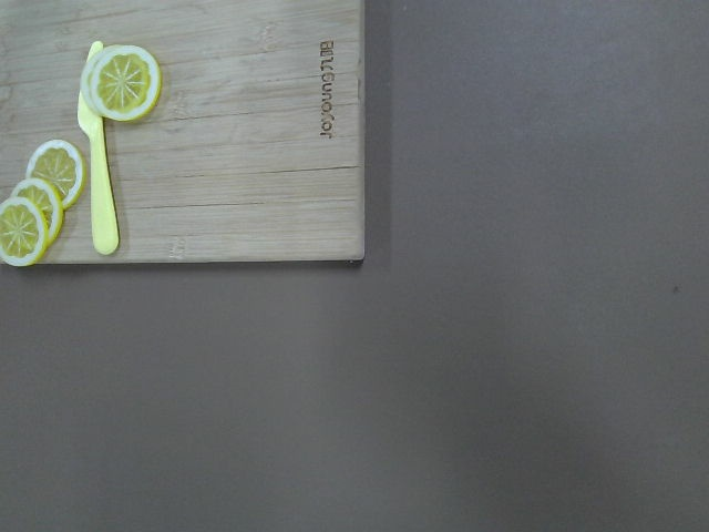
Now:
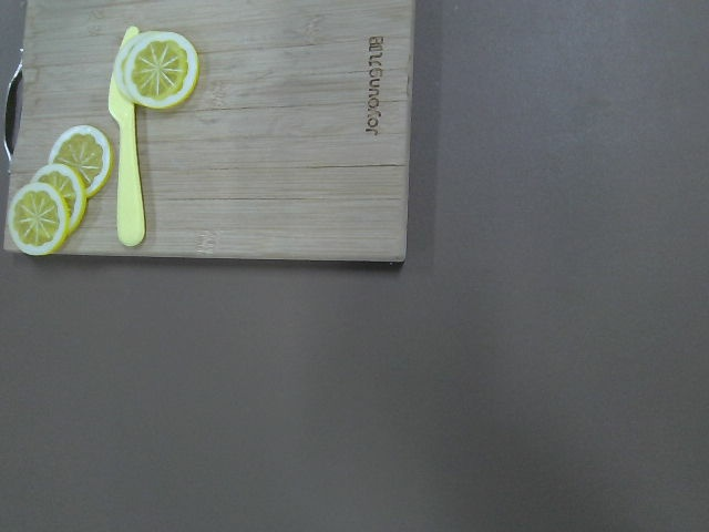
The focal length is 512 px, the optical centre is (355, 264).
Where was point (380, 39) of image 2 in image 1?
[330, 43]
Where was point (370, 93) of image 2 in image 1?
[323, 97]
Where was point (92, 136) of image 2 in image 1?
[65, 150]
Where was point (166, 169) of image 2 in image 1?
[136, 178]
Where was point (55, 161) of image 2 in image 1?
[32, 175]
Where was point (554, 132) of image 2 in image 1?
[502, 128]
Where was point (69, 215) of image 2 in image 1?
[47, 227]
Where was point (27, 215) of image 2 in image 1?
[9, 228]
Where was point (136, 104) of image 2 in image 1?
[104, 117]
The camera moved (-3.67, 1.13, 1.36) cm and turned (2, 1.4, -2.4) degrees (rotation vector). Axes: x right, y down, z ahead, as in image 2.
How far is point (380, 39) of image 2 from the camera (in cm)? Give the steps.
Same point in image 1: (330, 43)
Lens distortion: small
Corrected for the turn = (330, 43) rotated by (-2, -1.4, 2.4) degrees = (327, 63)
Parallax in x = 327 - 380 = -53 px
Pixels from centre = 327 - 355 = -28 px
Depth = (focal length * move right - pixels from centre * move ahead) / parallax = (512 * (-3.67) - (-28) * 1.36) / (-53) = (-1879.04 - (-38.08)) / (-53) = -1840.96 / (-53) = 34.7 cm
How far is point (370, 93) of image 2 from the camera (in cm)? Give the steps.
Same point in image 1: (323, 97)
Lens distortion: small
Corrected for the turn = (323, 97) rotated by (-2, -1.4, 2.4) degrees = (317, 115)
Parallax in x = 317 - 370 = -53 px
Pixels from centre = 317 - 355 = -38 px
Depth = (focal length * move right - pixels from centre * move ahead) / parallax = (512 * (-3.67) - (-38) * 1.36) / (-53) = (-1879.04 - (-51.68)) / (-53) = -1827.36 / (-53) = 34.5 cm
